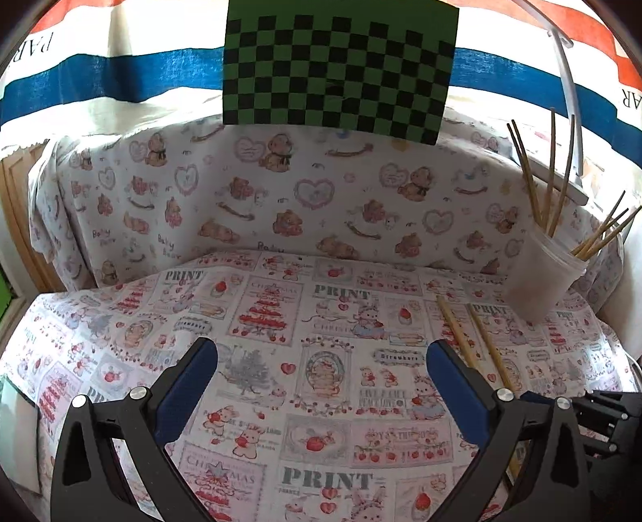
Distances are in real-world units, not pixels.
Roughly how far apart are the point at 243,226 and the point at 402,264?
7.07 inches

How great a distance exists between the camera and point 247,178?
0.218m

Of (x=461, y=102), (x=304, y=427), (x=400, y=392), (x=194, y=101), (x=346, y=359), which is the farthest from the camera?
(x=461, y=102)

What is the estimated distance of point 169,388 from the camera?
6.6 cm

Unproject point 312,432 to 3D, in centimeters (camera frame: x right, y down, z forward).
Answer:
(-0.5, 10.7, 13.0)

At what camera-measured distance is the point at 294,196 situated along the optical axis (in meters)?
0.229

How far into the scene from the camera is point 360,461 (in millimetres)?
114

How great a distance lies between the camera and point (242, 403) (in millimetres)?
140

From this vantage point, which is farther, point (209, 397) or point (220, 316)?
point (220, 316)

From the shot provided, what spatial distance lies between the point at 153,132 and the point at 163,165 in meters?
0.038

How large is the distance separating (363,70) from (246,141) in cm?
11.5

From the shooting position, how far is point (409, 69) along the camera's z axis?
13.4cm

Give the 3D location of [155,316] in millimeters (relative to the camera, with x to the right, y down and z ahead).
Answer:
(-162, 53, 201)

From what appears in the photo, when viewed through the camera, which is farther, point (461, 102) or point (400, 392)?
point (461, 102)

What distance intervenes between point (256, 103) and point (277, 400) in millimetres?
213

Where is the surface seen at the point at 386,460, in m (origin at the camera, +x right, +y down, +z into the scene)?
(0.041, 0.124, 0.115)

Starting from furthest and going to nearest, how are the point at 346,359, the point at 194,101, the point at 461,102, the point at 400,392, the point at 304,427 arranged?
1. the point at 461,102
2. the point at 194,101
3. the point at 346,359
4. the point at 400,392
5. the point at 304,427

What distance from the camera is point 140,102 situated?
183mm

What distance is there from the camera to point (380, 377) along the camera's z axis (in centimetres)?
16.6

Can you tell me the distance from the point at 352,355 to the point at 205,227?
195mm

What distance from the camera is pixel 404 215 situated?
23.9cm

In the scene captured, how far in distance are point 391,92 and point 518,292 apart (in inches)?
10.03

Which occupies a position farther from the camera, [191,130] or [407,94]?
[191,130]
